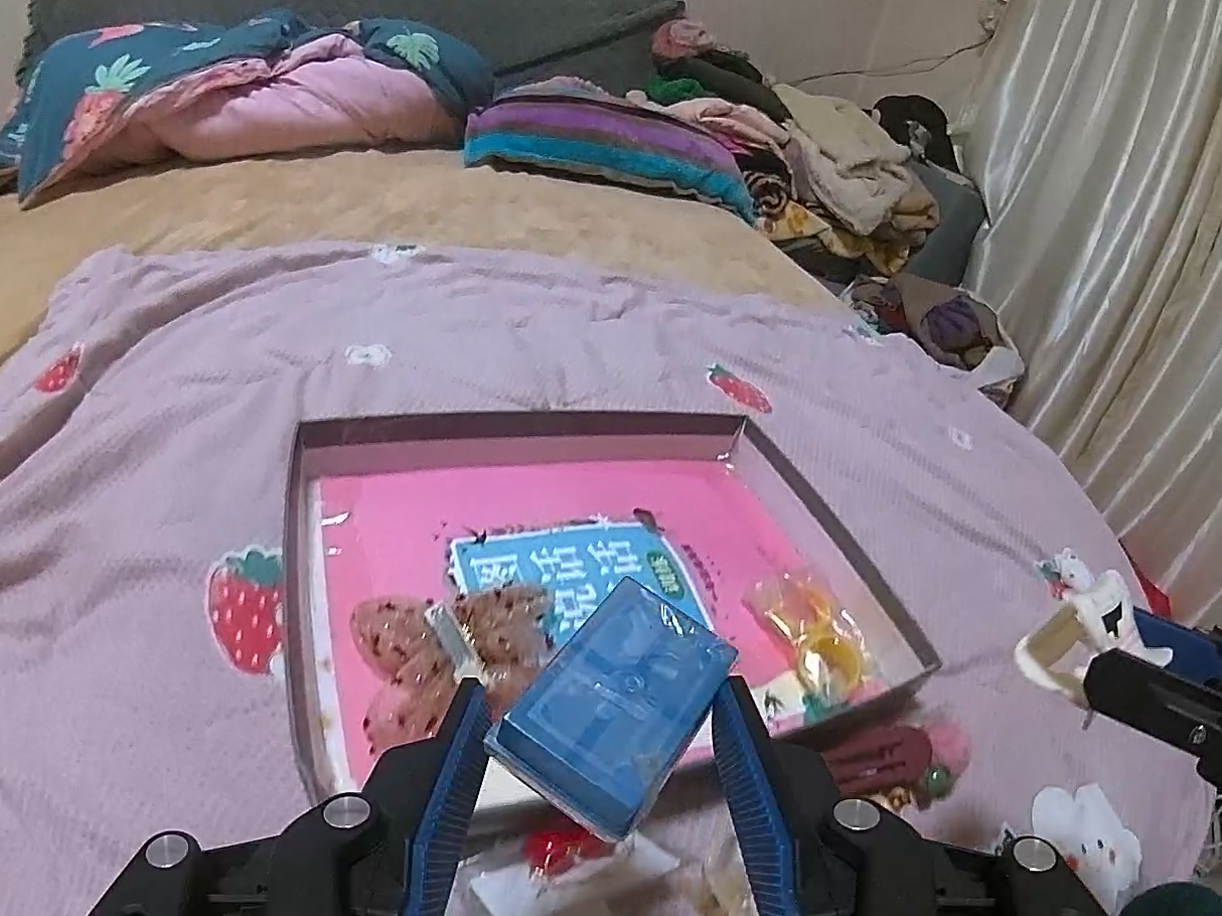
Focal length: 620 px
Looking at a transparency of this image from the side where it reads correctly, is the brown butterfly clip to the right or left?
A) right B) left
B)
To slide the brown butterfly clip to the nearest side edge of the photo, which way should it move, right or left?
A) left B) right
A)
